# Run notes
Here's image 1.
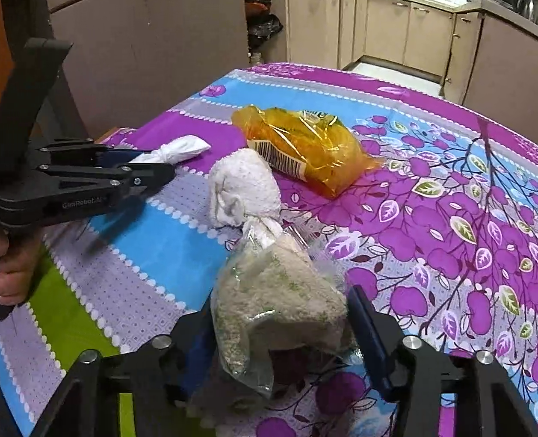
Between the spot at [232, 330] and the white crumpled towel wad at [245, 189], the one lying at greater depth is the white crumpled towel wad at [245, 189].
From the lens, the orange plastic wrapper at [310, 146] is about 17.2 cm away.
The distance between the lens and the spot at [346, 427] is 8.9 cm.
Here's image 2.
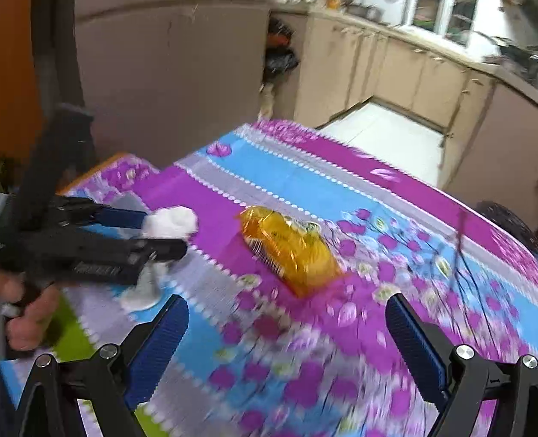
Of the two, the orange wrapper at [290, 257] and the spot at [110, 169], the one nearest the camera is the orange wrapper at [290, 257].
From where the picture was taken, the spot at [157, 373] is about 7.9 cm away.
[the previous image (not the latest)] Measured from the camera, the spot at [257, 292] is 10.3 cm away.
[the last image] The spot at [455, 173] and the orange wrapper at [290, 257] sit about 105.6 cm from each other.
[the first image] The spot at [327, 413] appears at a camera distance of 9.5 cm.
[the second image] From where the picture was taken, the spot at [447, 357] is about 6.3 cm away.
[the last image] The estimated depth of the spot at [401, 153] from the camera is 159.1 cm.
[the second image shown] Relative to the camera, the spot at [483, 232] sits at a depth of 30.3 cm.
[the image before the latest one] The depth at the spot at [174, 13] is 47.4 cm.
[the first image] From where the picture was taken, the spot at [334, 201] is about 18.3 cm away.
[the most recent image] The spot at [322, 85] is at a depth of 137.9 cm.
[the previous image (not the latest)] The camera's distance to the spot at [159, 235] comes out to 17.6 cm.
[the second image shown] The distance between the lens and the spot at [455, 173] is 90.8 cm.
